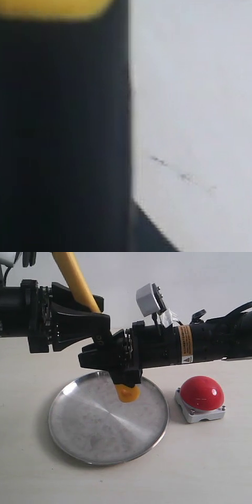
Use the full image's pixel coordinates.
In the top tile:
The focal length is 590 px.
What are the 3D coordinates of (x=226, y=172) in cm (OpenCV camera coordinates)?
(7.0, 3.2, 44.5)

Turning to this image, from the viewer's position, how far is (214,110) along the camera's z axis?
506 mm

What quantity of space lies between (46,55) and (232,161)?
0.405 metres

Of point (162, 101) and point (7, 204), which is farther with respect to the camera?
point (162, 101)

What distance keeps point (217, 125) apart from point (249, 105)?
0.036 meters

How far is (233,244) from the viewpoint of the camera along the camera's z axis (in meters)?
0.394

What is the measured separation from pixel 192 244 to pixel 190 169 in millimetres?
70

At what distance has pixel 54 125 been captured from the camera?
0.199 ft

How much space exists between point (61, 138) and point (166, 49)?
0.545 m

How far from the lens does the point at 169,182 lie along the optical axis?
44.3 centimetres

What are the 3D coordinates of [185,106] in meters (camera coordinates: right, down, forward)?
(0.050, -0.017, 0.515)

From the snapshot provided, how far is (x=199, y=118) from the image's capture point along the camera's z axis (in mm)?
499

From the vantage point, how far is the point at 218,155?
18.12 inches

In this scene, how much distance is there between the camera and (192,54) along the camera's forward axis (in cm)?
58.3

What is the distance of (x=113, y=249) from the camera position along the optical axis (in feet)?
0.225
